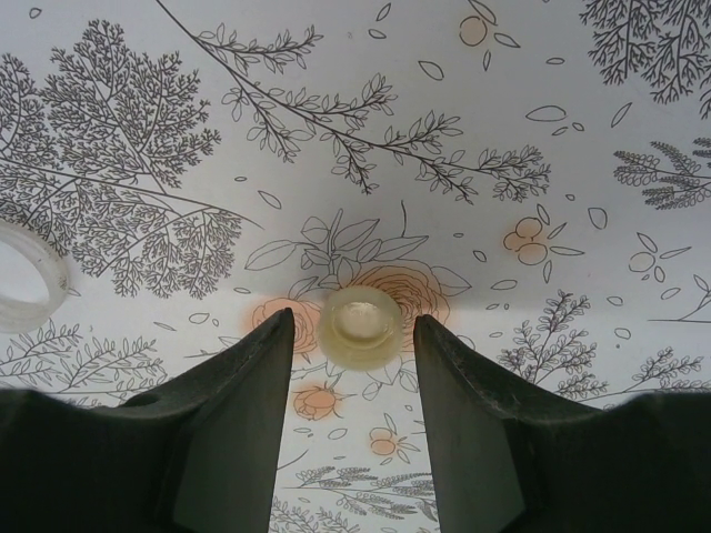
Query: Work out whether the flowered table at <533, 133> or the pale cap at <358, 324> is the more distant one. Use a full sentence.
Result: Of the flowered table at <533, 133> and the pale cap at <358, 324>, the camera is farther from the pale cap.
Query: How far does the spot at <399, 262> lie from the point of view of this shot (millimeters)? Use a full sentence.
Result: From the viewpoint of this photo, the spot at <399, 262> is 151 mm away.
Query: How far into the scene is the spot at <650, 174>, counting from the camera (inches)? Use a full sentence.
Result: The spot at <650, 174> appears at a camera distance of 5.2 in.
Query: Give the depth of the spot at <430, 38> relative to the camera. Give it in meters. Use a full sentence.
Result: The spot at <430, 38> is at a depth of 0.119 m.
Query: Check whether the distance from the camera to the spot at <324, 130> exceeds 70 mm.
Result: yes
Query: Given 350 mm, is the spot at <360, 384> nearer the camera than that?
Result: yes
